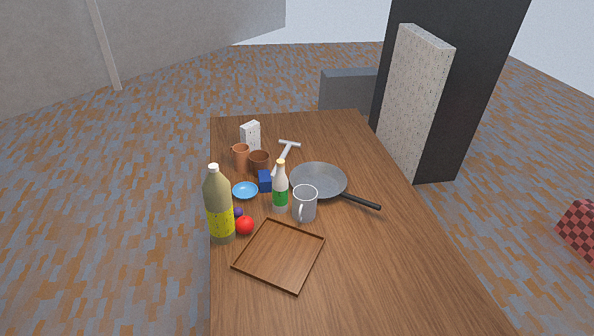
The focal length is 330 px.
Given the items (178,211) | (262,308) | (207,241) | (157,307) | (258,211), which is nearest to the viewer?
(262,308)

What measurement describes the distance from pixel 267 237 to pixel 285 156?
47.6 cm

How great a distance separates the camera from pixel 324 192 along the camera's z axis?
1378 mm

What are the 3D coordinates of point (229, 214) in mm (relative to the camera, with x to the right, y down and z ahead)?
(-219, 151, 1082)

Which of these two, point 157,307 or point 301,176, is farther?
point 157,307

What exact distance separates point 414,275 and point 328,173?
22.01 inches

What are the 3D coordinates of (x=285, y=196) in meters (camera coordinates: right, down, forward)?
(-0.043, 0.104, 1.228)

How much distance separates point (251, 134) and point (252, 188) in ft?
0.827

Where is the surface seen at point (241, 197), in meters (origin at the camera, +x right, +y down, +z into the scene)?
(-0.223, 0.116, 1.335)

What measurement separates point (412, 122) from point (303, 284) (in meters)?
1.370

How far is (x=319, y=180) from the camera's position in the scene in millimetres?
1434

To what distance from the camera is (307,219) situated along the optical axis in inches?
48.59

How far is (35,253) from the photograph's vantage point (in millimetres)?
2079

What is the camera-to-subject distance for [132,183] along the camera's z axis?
262.3cm

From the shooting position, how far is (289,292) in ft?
3.301

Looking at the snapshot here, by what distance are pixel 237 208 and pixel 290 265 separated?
295mm

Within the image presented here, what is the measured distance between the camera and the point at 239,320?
0.940m

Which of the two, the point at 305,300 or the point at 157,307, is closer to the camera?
the point at 305,300

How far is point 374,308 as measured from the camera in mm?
986

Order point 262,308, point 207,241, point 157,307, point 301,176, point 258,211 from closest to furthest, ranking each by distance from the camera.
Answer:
1. point 262,308
2. point 258,211
3. point 301,176
4. point 157,307
5. point 207,241

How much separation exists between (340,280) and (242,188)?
552 millimetres

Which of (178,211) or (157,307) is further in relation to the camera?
(178,211)

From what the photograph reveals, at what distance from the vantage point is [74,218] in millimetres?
2319
